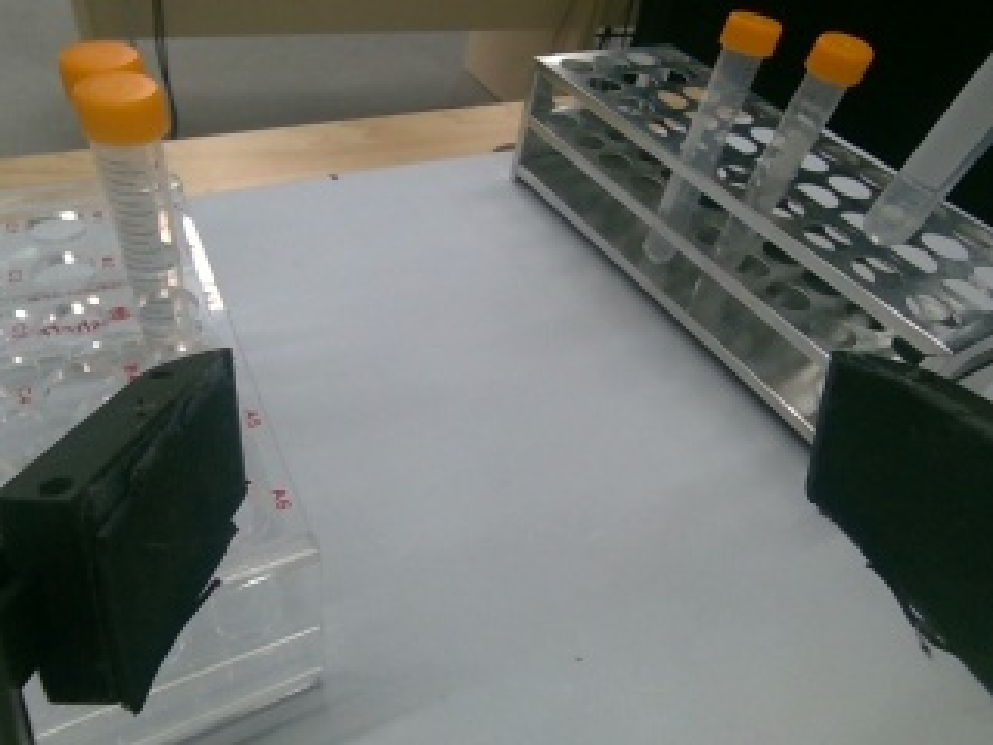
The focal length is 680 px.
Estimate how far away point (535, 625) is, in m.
0.211
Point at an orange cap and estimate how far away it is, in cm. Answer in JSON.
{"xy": [119, 100], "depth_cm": 16.4}
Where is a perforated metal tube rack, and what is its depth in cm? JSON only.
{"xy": [941, 302], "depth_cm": 23.8}
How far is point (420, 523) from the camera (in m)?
0.231
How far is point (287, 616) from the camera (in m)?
0.156
